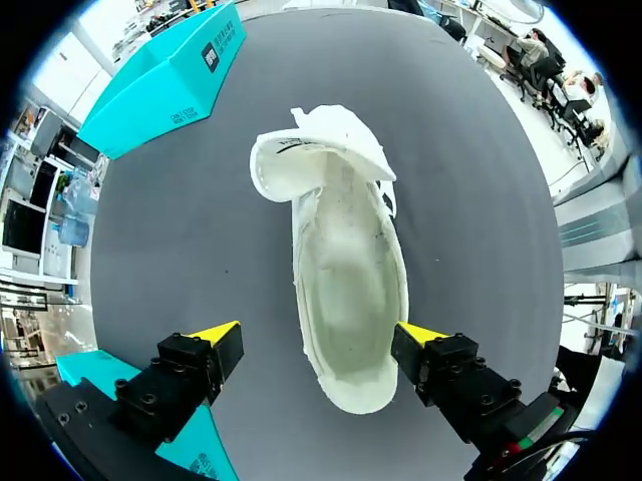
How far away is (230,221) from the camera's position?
0.788 feet

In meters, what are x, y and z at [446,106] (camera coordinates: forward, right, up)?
(0.259, 0.221, 0.241)

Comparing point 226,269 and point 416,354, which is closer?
point 416,354

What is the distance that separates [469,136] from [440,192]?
0.473 feet

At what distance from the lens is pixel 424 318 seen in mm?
210

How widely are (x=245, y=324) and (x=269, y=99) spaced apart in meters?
0.326

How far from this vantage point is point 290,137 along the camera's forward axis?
75 millimetres

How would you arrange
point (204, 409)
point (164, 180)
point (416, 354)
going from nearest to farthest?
1. point (416, 354)
2. point (204, 409)
3. point (164, 180)

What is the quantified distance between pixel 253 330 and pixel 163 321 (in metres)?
0.144

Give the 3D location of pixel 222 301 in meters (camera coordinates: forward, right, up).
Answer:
(0.225, -0.114, -0.065)

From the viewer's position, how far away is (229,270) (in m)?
0.230

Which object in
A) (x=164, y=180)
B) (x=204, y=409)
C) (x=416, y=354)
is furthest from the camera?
(x=164, y=180)

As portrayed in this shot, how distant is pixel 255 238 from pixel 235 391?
196mm

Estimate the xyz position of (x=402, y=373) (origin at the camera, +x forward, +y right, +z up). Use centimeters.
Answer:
(20.1, 9.7, -14.9)

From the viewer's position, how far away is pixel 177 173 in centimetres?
25.9

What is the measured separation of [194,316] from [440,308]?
300 mm

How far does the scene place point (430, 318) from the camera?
8.27 inches

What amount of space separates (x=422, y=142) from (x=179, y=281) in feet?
1.248

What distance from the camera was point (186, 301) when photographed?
227mm

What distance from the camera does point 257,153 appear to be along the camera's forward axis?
0.079m

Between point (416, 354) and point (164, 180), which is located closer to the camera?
point (416, 354)

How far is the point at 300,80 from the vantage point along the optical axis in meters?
0.277

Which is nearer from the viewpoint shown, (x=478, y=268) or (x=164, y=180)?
(x=478, y=268)
